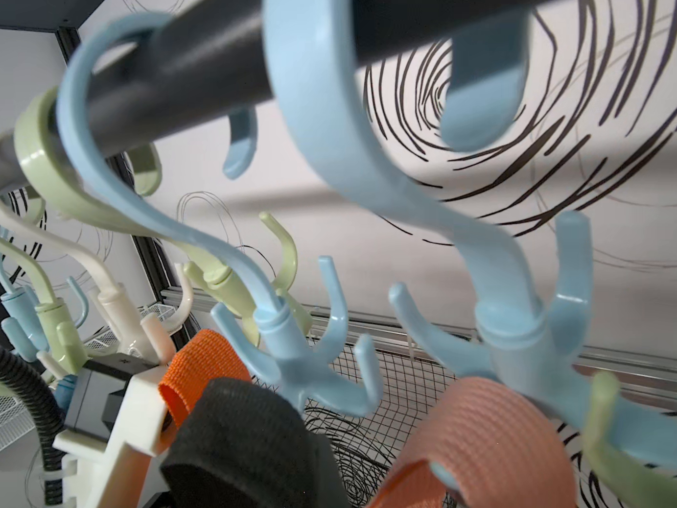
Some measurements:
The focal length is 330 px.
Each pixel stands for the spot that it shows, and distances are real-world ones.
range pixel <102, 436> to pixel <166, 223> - 12.3 centimeters.
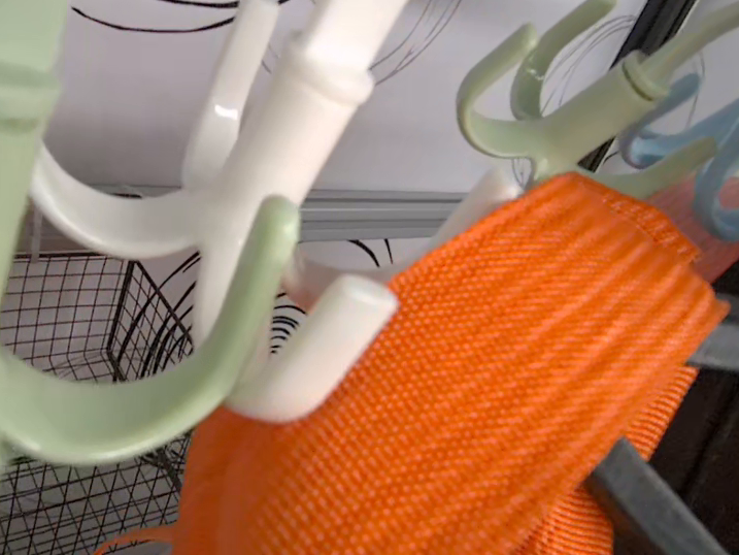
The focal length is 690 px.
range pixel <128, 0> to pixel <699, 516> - 37.1 centimeters.
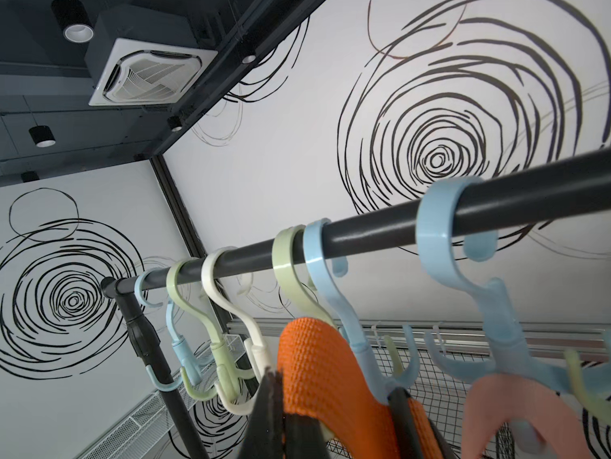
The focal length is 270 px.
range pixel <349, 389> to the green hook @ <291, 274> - 7.1 centimeters.
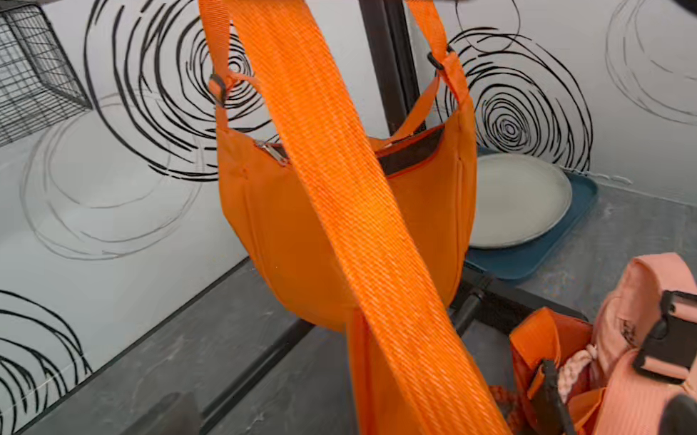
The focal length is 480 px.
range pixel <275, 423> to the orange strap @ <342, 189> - 42.2 centimeters.
